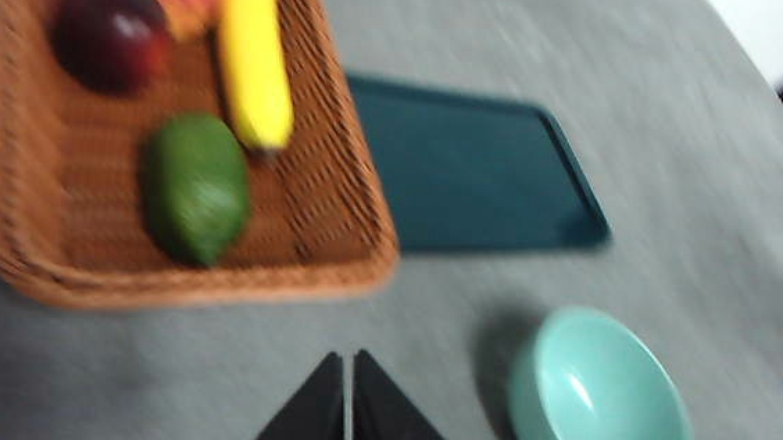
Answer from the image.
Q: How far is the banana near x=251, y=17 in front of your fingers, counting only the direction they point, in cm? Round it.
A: 32 centimetres.
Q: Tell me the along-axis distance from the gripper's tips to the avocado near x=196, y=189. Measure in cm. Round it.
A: 19 centimetres.
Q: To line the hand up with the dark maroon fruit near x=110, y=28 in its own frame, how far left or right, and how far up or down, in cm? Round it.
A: 13 centimetres left, 5 centimetres up.
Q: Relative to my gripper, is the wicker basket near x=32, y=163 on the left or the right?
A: Left.
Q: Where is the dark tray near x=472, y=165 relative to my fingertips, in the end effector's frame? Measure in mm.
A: 101 millimetres right, 71 millimetres down, 400 millimetres forward.
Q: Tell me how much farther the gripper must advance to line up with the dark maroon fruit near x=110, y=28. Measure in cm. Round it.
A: 24 centimetres.
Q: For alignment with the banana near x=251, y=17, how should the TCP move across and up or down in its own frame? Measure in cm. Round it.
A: 6 centimetres left, 5 centimetres up.
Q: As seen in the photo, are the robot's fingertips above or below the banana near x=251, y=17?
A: Below.
